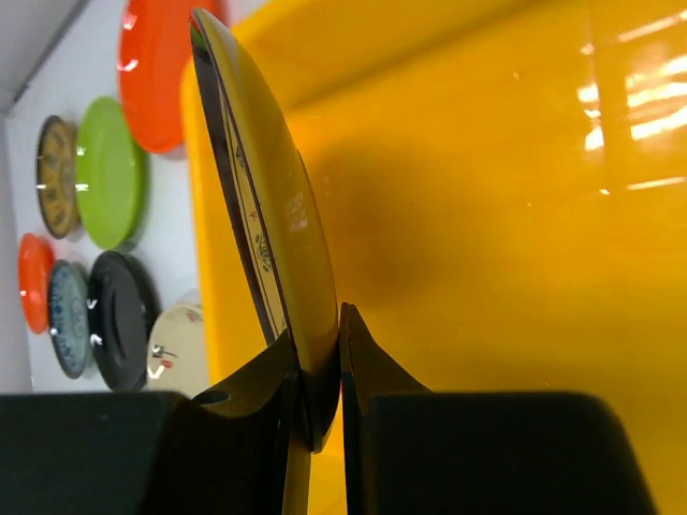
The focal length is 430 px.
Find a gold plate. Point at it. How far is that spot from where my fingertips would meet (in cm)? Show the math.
Where the fingertips would meet: at (330, 315), depth: about 14.9 cm
Gold plate: at (56, 188), depth: about 55.1 cm
Forward = object depth - fingertip depth = 55.1 - 14.9 = 40.2 cm
Right of the fingertips: about -37.4 cm
Down from the fingertips: about -11.4 cm
Distance = sqrt(forward^2 + right^2 + down^2) = sqrt(40.2^2 + (-37.4)^2 + (-11.4)^2) = 56.1 cm
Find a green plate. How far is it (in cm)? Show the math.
Pixel: (111, 161)
Opposite edges: (111, 99), (111, 248)
Span in pixels = 248 - 99 = 149 px
Physical span: about 14.5 cm
Distance = focal length * physical span / span in pixels = 430 * 14.5 / 149 = 41.8 cm
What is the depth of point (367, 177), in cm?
22.3
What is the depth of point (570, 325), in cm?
16.4
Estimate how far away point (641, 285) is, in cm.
14.8
